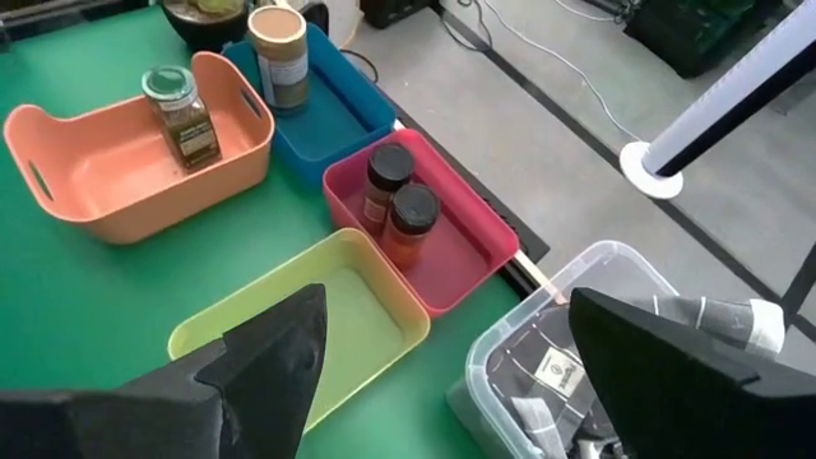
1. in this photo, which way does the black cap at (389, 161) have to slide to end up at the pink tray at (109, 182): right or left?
Left
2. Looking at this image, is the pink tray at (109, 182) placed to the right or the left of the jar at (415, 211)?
Left
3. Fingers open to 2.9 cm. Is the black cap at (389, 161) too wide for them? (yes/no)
Yes
